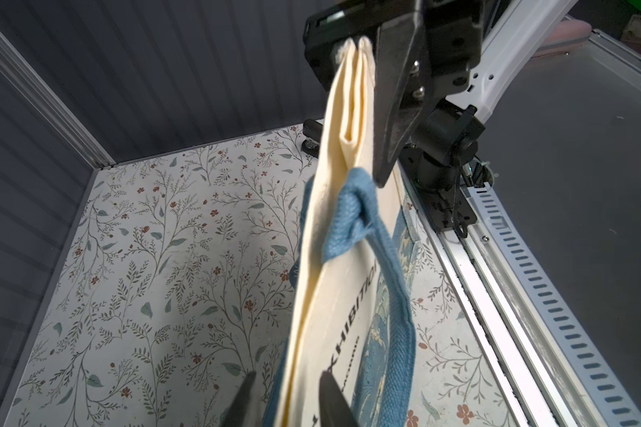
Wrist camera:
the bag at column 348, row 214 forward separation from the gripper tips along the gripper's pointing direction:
3.0 cm
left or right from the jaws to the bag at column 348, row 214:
right
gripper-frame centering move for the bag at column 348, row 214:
right by 2.3 cm and up by 4.9 cm
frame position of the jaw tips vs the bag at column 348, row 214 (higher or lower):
lower
